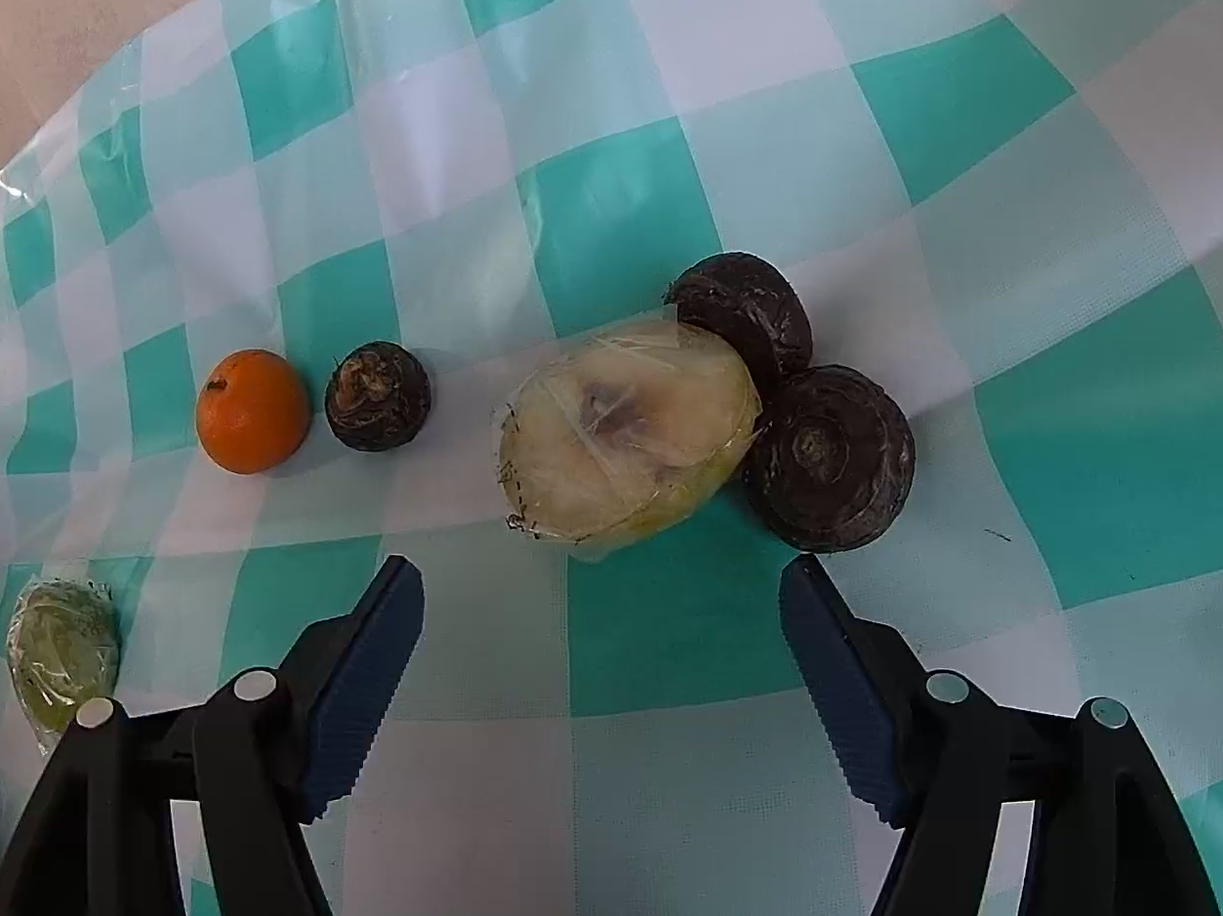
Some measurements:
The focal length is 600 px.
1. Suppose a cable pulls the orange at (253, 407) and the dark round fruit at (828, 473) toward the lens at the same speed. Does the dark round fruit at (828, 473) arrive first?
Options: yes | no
yes
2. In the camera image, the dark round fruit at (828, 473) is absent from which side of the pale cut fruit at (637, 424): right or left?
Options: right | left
left
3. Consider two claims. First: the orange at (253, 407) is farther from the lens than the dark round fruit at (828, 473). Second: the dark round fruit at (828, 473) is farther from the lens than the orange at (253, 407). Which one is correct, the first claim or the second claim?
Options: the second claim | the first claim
the first claim
